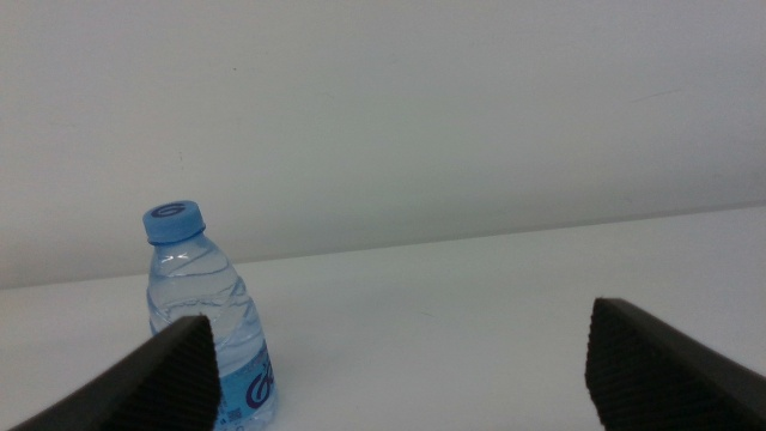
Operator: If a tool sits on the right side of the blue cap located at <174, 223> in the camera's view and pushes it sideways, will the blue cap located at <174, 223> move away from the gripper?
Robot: yes
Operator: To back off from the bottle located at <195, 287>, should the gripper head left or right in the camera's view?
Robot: right
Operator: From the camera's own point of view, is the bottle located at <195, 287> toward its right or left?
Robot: left
